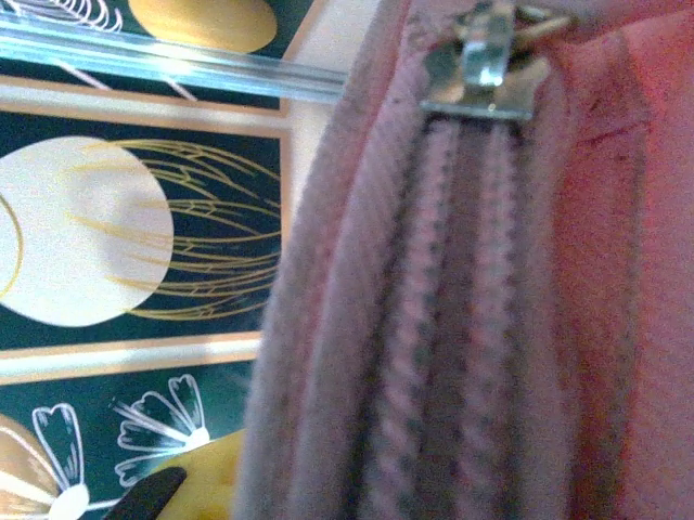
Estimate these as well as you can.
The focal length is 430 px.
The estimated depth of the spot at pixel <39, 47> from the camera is 54.6cm.
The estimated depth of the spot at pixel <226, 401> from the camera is 64.4cm.
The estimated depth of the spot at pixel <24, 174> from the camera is 55.0cm.
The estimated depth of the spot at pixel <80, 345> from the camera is 57.2cm.
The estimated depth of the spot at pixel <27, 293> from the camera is 54.9cm.
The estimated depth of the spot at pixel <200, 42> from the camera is 60.1cm.
